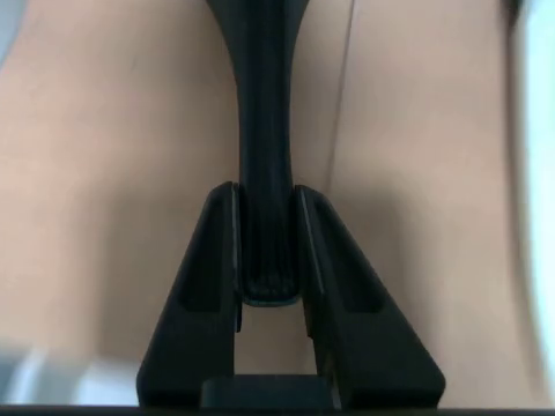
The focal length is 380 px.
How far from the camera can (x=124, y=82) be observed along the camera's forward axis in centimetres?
17.4

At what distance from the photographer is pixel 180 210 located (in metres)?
0.163

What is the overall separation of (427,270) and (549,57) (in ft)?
0.371

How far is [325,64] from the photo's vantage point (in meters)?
0.192

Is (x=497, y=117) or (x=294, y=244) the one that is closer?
(x=294, y=244)

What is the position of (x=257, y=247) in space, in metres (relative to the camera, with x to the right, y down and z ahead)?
(-0.007, 0.014, 0.131)

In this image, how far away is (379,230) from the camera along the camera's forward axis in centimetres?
17.5

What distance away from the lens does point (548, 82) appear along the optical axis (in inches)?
7.25

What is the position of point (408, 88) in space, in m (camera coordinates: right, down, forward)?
(0.064, -0.059, 0.194)

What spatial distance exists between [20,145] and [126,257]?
0.071 metres

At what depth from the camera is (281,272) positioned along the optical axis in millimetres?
130

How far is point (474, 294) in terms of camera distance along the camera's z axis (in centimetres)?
17.2

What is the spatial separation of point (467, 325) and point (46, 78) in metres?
0.217

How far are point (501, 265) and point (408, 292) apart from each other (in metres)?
0.043

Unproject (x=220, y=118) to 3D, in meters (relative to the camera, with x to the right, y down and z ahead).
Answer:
(-0.027, -0.042, 0.175)

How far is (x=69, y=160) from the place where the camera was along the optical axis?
0.161 metres

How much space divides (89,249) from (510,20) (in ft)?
0.741

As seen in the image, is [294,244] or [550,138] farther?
[550,138]

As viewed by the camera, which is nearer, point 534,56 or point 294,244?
point 294,244

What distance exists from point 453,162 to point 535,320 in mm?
76

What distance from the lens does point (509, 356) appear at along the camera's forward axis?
0.171m
